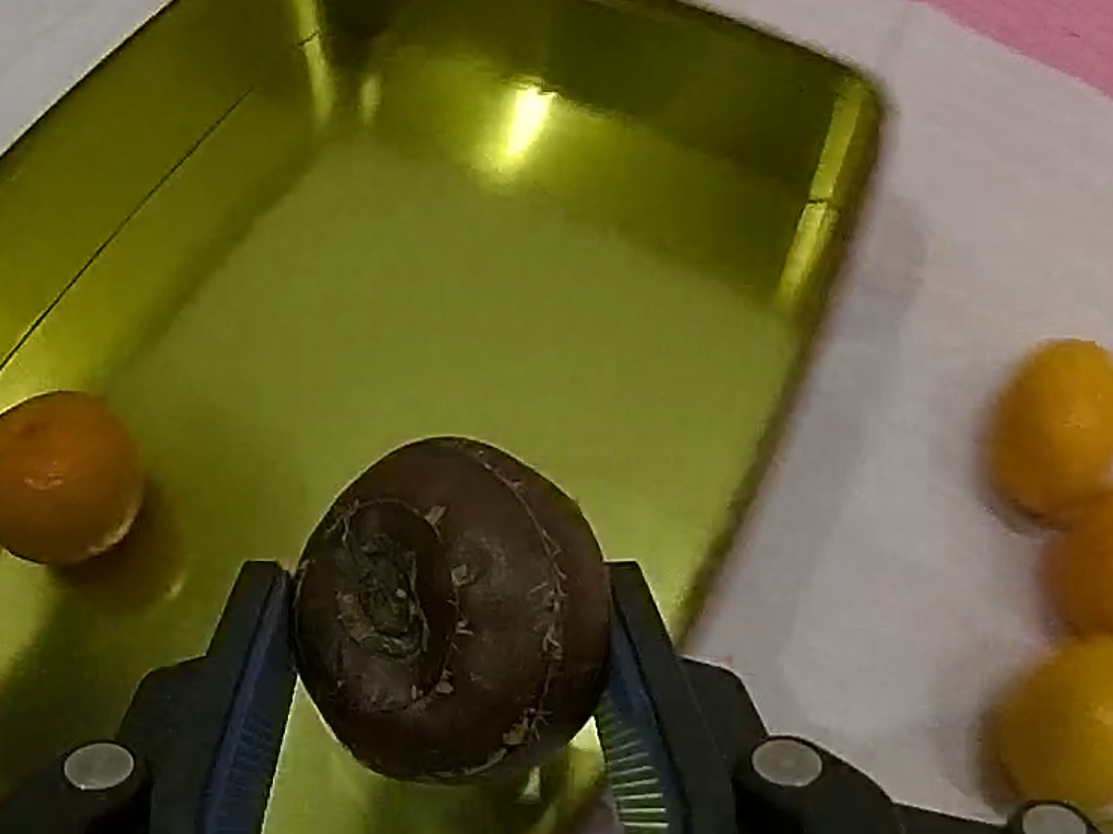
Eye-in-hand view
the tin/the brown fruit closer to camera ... the brown fruit
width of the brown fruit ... 1.5 in
